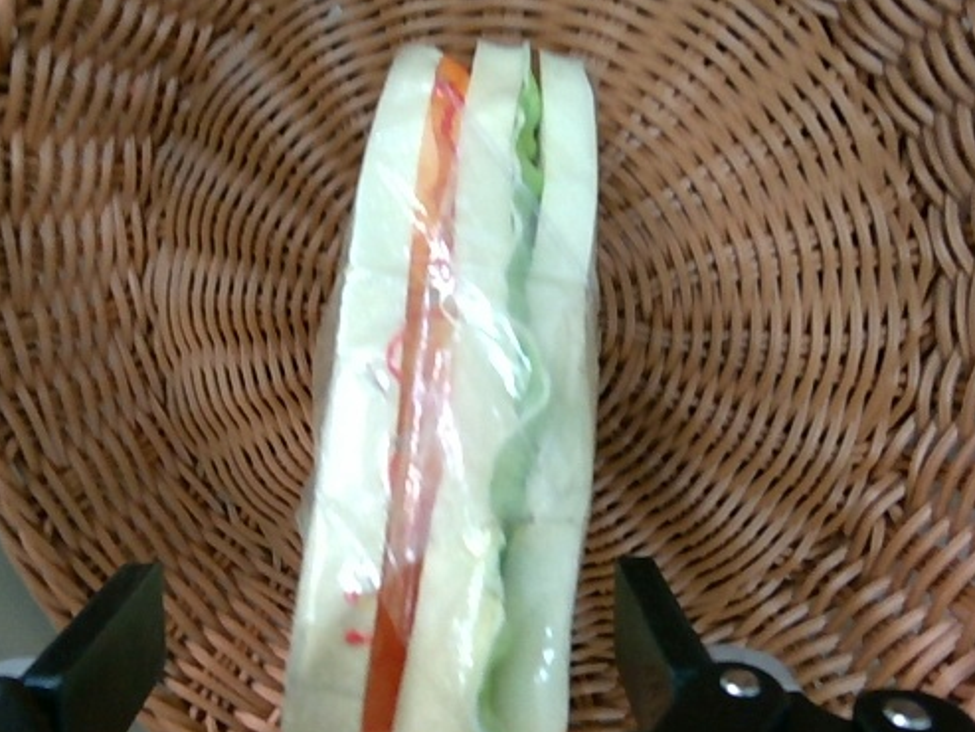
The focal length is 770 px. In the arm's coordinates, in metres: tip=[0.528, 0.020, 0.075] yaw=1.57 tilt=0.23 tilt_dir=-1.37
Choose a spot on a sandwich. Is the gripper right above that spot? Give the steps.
Sandwich: at (455, 418)
Where the gripper would land: (384, 536)
Gap right in the image: about 0.019 m
Gap up in the image: about 0.034 m
Image right, in the arm's axes = (cos(yaw), sin(yaw)) = (cos(1.57), sin(1.57)) = (0.001, 1.000)
Image up, in the arm's axes = (-sin(yaw), cos(yaw)) = (-1.000, 0.001)
Move = gap right * image right + gap up * image up = 0.019 * (0.001, 1.000) + 0.034 * (-1.000, 0.001) = (-0.034, 0.019) m
Goal = tip + move = (0.528, 0.020) + (-0.034, 0.019) = (0.494, 0.039) m
Length of the move = sqrt((-0.034)^2 + 0.019^2) = 0.039 m
Lined up (within 0.02 m)? 0.039 >= 0.02, so no
